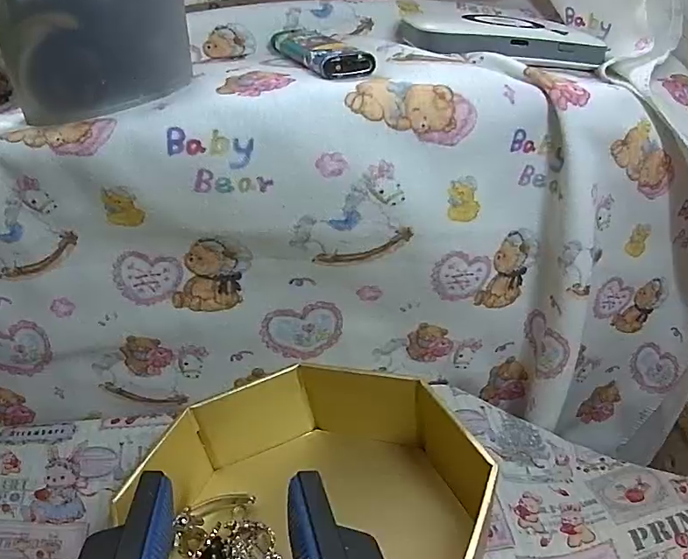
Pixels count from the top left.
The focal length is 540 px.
[INFO] spatial distance pixel x=563, y=547 to pixel x=98, y=27 (m): 0.276
[INFO] pixel x=629, y=330 range from camera (m): 0.276
[INFO] lens-to-pixel x=405, y=350 distance (m): 0.254
[INFO] camera proximity pixel x=226, y=20 vs pixel x=98, y=27: pixel x=98, y=27
[INFO] pixel x=424, y=370 vs pixel x=563, y=547 nearer camera: pixel x=563, y=547
